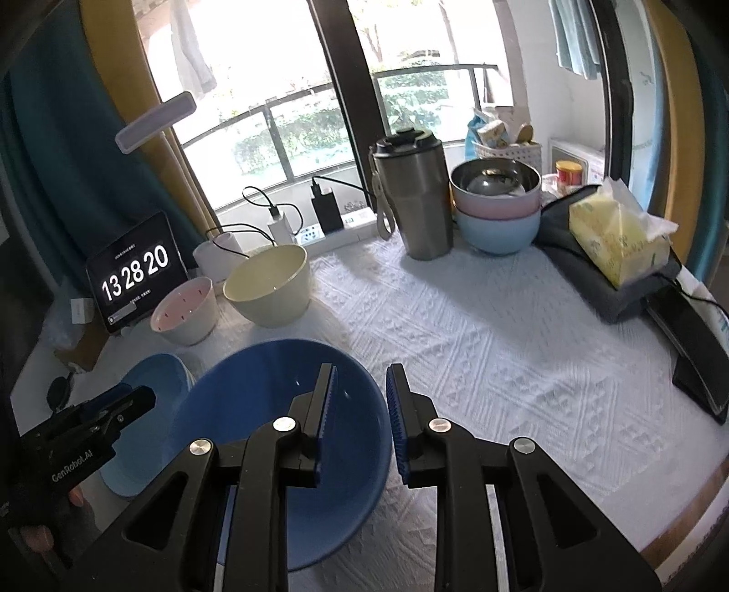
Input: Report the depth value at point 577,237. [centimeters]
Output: Roughly 26.5 centimeters
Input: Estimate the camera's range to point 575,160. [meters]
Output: Roughly 1.397 meters
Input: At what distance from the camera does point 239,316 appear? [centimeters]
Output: Roughly 38.6 centimeters
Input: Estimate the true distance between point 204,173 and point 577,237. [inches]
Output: Roughly 86.2 inches
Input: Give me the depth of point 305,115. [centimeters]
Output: Roughly 159.2 centimeters
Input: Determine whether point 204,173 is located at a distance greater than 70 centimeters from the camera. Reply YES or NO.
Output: YES
